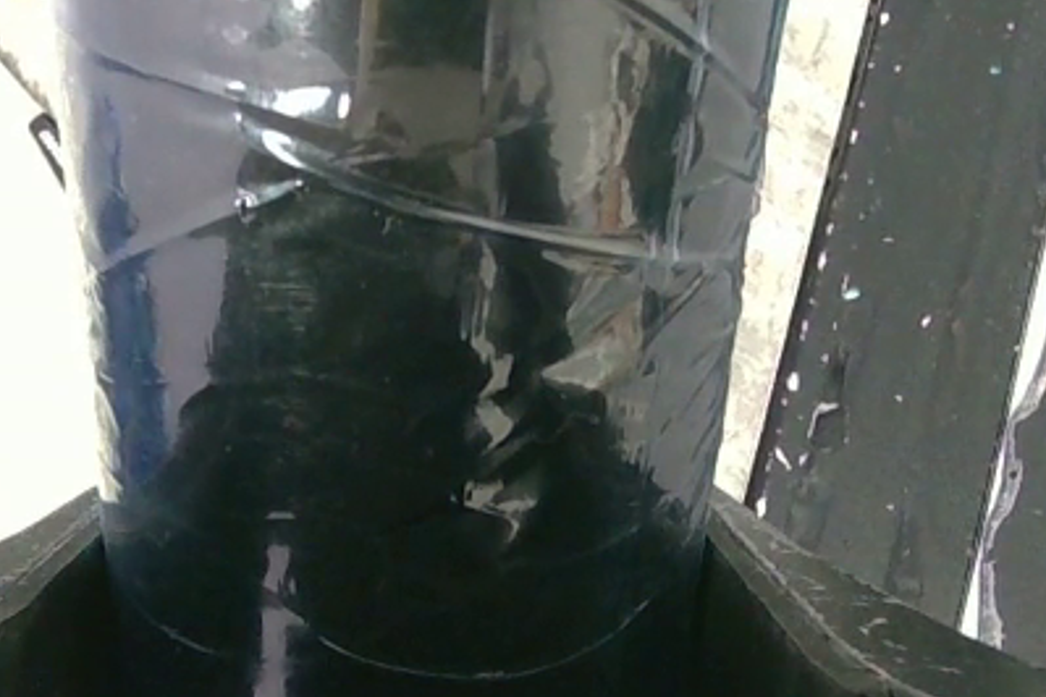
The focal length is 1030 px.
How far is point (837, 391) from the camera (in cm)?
30.0
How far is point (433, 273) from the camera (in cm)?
7.7
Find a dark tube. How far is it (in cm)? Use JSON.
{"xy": [415, 1], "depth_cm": 7.0}
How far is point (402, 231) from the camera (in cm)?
7.5
